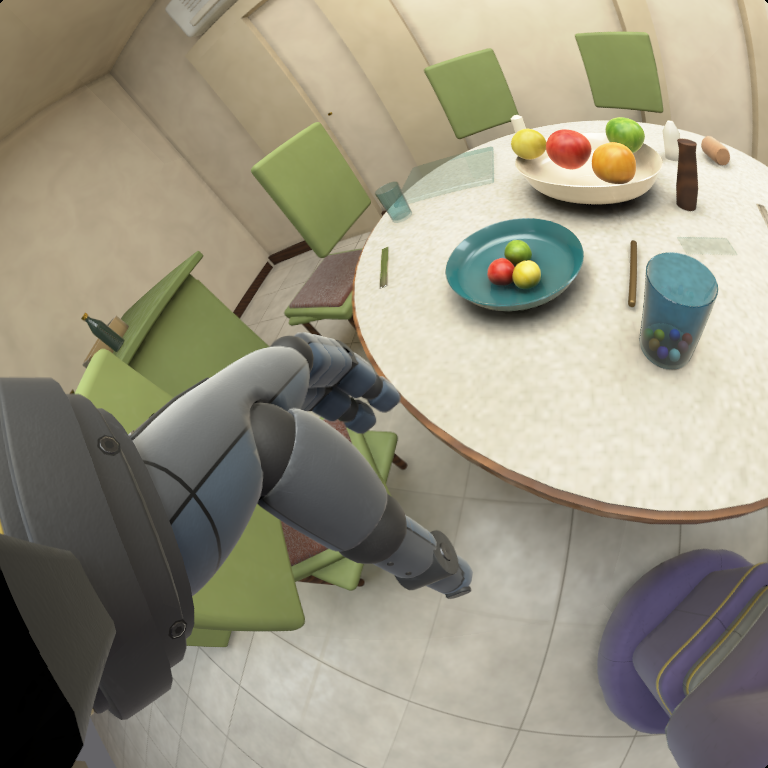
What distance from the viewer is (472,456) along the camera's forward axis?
42.6 centimetres

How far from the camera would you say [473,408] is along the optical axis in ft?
1.507

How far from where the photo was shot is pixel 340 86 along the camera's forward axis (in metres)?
1.598

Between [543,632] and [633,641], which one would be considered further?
[543,632]

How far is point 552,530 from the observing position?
2.951 feet

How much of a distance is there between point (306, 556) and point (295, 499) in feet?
2.637

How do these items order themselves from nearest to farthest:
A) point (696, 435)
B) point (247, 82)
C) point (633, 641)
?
1. point (696, 435)
2. point (633, 641)
3. point (247, 82)

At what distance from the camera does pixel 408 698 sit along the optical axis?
0.753 m

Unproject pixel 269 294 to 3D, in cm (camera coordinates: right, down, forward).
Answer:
(-111.4, -87.1, 295.7)

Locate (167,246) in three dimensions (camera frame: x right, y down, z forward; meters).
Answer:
(-1.929, -1.225, 2.278)

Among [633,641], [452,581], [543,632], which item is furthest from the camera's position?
[543,632]

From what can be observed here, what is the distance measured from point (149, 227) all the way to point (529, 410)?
3.135 m

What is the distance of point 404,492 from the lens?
1.241 m

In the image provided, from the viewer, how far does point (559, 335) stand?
17.71 inches

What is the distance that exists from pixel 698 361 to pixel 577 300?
226 millimetres

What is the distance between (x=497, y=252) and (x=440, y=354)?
10.25 inches

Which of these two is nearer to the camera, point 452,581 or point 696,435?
point 452,581

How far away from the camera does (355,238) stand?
2.734m

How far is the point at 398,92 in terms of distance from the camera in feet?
5.023

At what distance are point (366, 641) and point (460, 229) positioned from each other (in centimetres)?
138.0

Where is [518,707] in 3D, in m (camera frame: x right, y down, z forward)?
(0.422, 1.015, 0.594)

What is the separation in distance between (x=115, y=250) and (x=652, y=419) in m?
3.168

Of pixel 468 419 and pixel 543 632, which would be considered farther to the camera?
pixel 543 632
